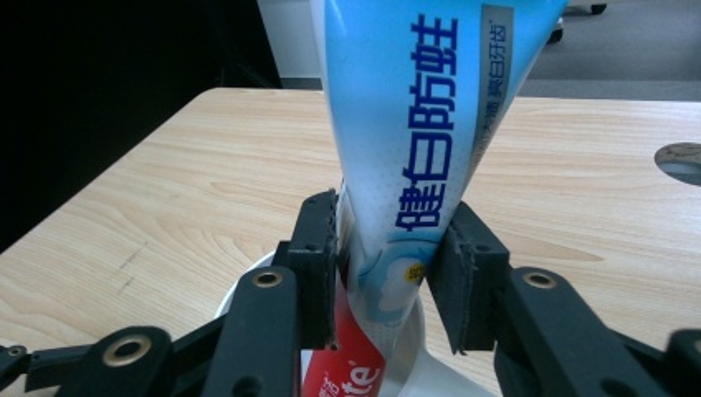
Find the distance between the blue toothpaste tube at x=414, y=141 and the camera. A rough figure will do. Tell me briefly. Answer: From the viewpoint of this photo, the blue toothpaste tube at x=414, y=141 is 69 mm away.
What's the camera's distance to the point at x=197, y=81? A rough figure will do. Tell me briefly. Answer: The depth of the point at x=197, y=81 is 1409 mm.
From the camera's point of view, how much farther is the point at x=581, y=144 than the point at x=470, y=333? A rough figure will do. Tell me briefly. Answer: The point at x=581, y=144 sits deeper in the scene than the point at x=470, y=333, by 219 mm.
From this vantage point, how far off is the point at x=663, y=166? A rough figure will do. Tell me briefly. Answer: The depth of the point at x=663, y=166 is 268 mm.
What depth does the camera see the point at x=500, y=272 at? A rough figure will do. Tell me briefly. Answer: The point at x=500, y=272 is at a depth of 73 mm.
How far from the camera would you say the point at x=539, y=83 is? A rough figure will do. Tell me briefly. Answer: The distance between the lens and the point at x=539, y=83 is 1371 mm.
